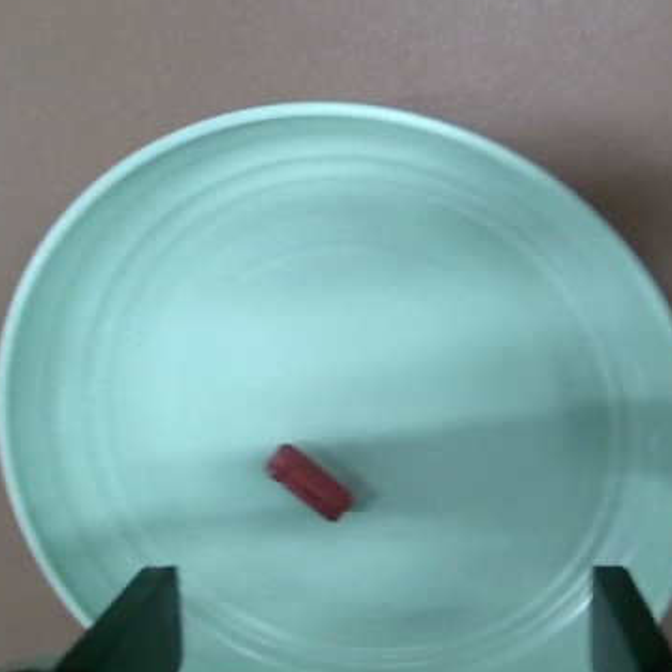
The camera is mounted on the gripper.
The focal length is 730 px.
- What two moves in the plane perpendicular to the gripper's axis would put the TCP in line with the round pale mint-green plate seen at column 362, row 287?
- left by 0.010 metres, up by 0.065 metres
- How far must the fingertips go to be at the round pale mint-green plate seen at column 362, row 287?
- 0.082 metres
